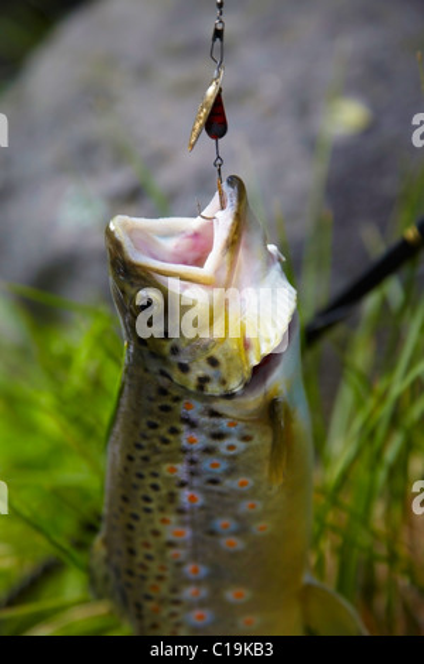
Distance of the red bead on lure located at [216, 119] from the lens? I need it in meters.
The red bead on lure located at [216, 119] sits about 0.419 meters away.

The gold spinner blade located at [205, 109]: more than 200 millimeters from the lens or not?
Yes

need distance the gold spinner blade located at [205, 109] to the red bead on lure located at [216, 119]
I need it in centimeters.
Roughly 1.1 centimeters.

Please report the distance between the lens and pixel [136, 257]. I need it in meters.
Estimated at 0.453 meters.

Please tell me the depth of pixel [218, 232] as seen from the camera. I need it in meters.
Roughly 0.453 meters.

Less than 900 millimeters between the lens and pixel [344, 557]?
Yes

